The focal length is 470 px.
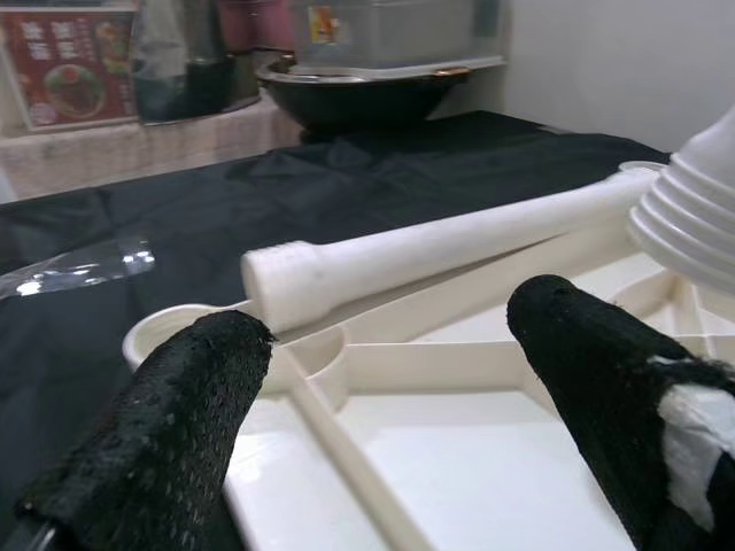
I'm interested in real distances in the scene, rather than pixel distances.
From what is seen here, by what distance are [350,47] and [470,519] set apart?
0.674 meters

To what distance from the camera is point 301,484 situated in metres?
0.192

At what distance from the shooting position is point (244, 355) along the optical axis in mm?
90

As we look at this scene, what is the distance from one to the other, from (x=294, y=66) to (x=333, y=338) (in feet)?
2.395

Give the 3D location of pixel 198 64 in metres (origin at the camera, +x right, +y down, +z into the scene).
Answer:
(-0.332, -0.392, 0.871)

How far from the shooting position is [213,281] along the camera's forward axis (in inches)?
13.86

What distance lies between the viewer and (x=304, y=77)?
0.703m

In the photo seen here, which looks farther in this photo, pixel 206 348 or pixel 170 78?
pixel 170 78

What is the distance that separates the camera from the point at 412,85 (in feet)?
2.294

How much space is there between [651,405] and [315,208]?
42.9 cm

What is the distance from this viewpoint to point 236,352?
0.283ft

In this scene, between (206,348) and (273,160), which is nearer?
(206,348)

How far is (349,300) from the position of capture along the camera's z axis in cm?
26.1

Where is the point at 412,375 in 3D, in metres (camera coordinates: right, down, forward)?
(0.020, 0.054, 0.243)

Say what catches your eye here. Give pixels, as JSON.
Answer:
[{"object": "held leg", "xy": [696, 207]}, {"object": "socket", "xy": [173, 332]}]

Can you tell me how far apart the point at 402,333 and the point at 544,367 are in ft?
0.585

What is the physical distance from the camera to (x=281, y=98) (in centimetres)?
74.3

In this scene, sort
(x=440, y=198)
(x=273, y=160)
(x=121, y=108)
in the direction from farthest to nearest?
(x=121, y=108), (x=273, y=160), (x=440, y=198)
